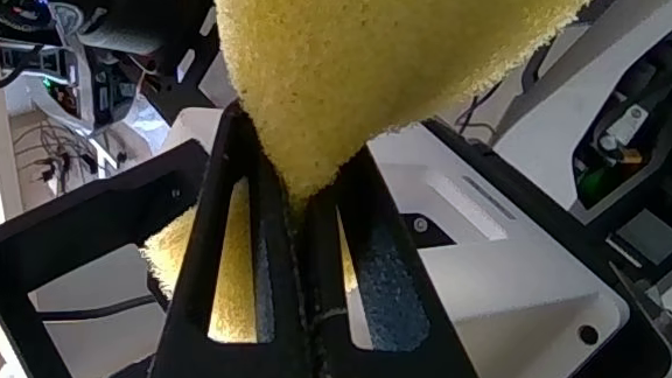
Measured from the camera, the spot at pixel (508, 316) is 0.367 m away.
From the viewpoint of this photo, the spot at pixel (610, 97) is 1.084 m away.
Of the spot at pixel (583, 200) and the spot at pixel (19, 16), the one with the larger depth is the spot at pixel (583, 200).
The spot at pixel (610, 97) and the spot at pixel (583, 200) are 0.171 m apart.
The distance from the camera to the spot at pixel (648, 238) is 0.982 m.
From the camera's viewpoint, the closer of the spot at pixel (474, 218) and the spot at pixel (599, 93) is the spot at pixel (474, 218).
